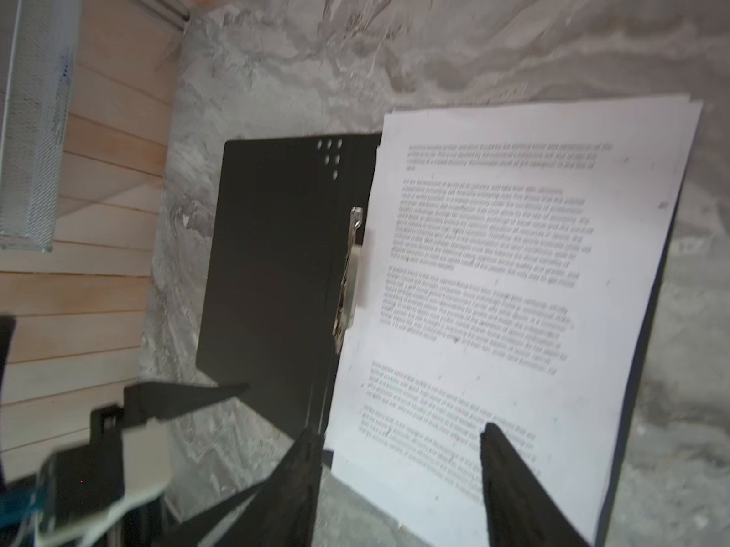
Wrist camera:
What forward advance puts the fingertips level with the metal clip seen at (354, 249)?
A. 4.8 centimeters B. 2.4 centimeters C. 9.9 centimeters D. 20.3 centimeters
D. 20.3 centimeters
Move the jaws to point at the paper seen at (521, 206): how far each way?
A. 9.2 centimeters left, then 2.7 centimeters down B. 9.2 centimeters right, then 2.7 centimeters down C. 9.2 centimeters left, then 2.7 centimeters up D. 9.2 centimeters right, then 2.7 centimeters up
D. 9.2 centimeters right, then 2.7 centimeters up
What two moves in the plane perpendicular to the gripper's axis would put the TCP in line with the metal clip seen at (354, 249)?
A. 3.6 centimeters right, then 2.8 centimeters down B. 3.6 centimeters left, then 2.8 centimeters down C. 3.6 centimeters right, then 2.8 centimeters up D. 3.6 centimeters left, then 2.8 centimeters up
B. 3.6 centimeters left, then 2.8 centimeters down
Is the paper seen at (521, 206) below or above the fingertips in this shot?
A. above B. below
A. above
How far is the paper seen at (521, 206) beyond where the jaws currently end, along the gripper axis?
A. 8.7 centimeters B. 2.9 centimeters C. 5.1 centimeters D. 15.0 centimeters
D. 15.0 centimeters
